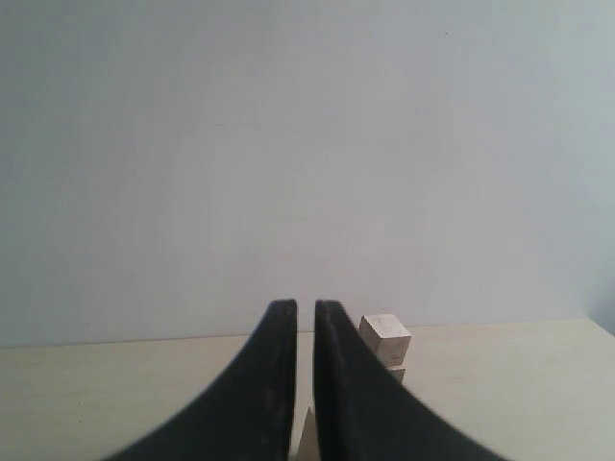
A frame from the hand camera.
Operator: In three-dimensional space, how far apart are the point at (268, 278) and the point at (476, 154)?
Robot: approx. 0.395 m
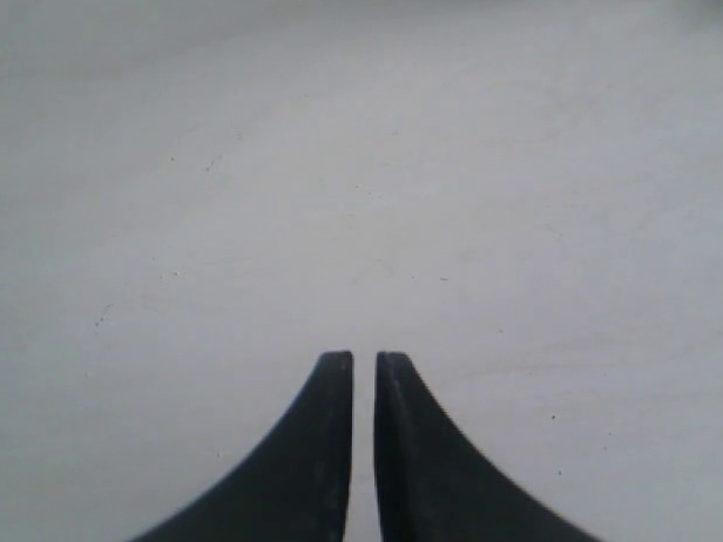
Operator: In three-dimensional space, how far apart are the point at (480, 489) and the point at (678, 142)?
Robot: approx. 0.269 m
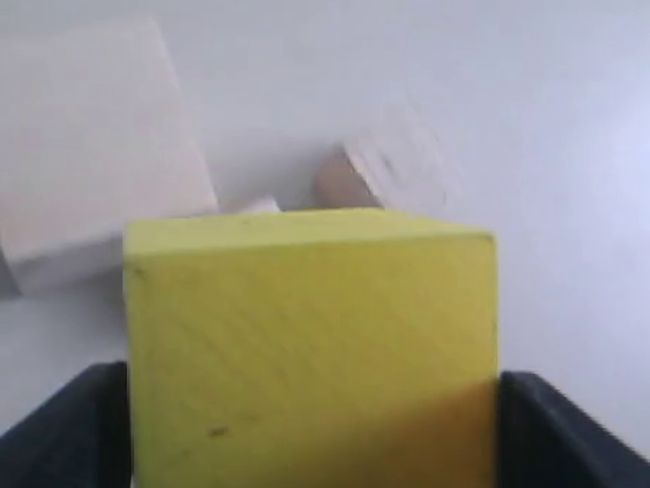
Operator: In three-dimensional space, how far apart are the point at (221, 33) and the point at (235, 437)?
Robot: approx. 0.314 m
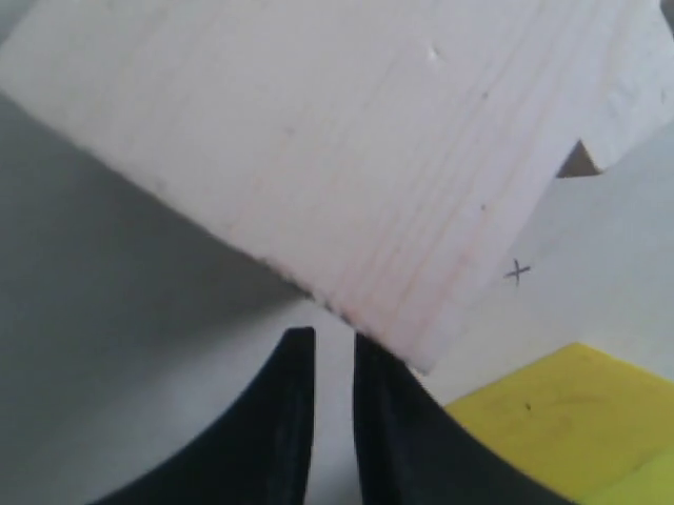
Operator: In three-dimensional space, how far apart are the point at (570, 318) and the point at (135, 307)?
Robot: approx. 0.148 m
